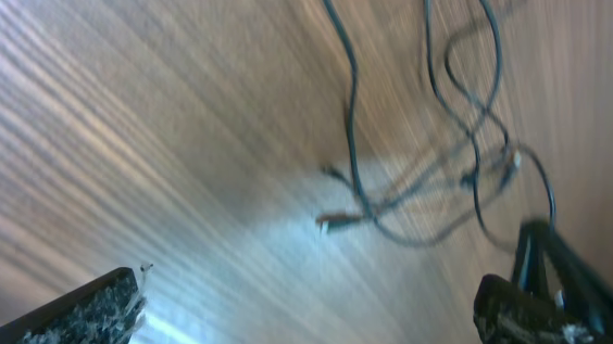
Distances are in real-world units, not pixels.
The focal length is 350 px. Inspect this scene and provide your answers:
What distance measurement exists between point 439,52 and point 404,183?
4.78 inches

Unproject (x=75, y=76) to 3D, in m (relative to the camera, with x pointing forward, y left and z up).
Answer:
(0.187, 0.123, 0.051)

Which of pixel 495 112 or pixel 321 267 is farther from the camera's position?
pixel 495 112

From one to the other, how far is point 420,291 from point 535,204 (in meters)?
0.203

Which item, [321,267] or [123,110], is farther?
[321,267]

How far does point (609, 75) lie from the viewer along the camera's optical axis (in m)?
0.420

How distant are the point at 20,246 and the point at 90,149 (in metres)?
0.073

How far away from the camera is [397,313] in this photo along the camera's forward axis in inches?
16.66

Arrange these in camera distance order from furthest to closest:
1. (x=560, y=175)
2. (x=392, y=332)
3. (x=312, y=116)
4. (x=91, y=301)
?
(x=560, y=175), (x=392, y=332), (x=312, y=116), (x=91, y=301)

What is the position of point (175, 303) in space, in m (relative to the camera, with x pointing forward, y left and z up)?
(0.275, 0.101, -0.102)

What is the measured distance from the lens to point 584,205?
1.769ft

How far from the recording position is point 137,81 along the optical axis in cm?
20.1

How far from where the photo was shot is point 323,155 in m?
0.280

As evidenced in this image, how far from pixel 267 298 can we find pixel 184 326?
7.2cm

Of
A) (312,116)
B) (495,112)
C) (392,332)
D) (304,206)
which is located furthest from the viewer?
(392,332)

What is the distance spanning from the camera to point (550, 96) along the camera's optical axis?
384mm

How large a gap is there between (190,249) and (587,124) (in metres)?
0.499

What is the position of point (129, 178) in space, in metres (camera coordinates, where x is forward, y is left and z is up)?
(0.221, 0.110, -0.004)

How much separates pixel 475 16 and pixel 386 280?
27.3 cm

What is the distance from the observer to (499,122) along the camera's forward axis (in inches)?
14.22

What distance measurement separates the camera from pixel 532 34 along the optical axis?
1.081 feet

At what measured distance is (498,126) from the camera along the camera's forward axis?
1.196 feet

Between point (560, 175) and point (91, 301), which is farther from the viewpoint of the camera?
point (560, 175)
